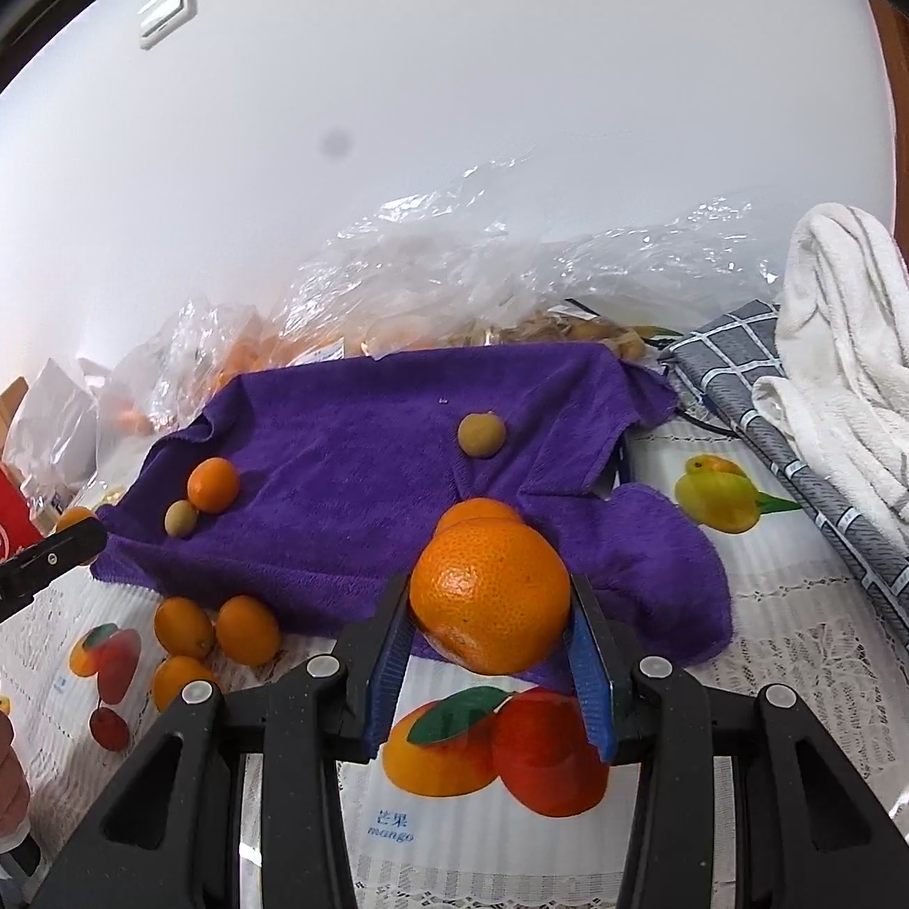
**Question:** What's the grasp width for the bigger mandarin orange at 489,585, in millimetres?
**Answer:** 39 millimetres

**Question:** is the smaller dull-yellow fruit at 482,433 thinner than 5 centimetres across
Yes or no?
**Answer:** Yes

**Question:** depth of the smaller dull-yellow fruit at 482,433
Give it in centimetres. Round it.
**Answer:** 24 centimetres

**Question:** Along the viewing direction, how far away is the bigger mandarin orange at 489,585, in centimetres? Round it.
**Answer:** 9 centimetres

